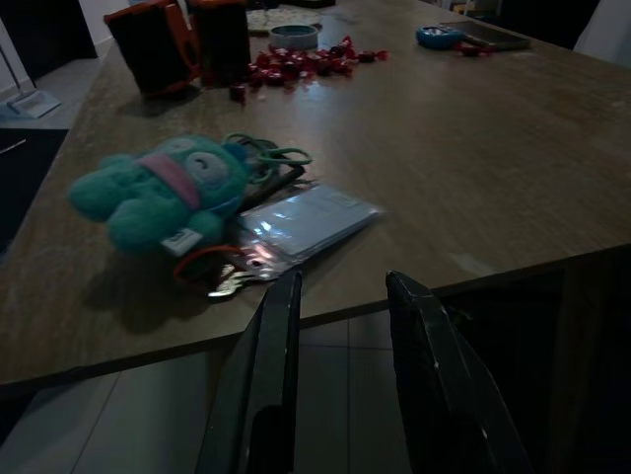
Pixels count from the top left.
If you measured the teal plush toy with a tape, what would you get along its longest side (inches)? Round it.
approximately 4 inches

